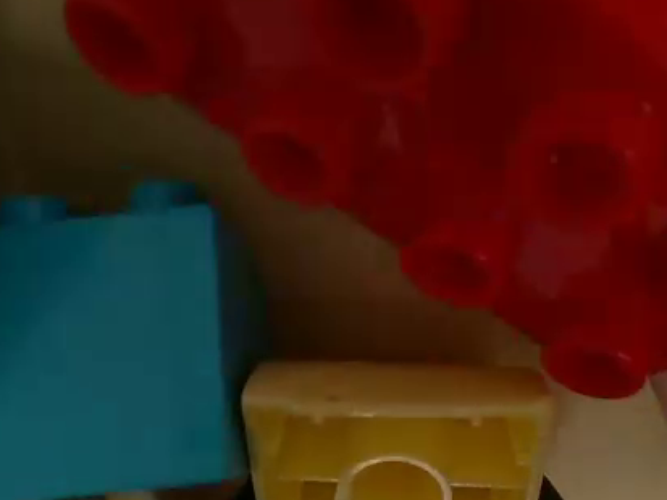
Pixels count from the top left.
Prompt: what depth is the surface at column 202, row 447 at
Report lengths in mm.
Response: approximately 67 millimeters

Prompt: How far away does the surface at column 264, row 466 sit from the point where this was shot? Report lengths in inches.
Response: approximately 2.6 inches

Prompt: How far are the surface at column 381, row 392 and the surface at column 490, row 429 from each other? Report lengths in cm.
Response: approximately 1.2 centimeters

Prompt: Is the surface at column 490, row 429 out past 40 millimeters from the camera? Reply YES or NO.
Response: YES

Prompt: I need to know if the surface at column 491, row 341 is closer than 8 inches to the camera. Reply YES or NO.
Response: YES

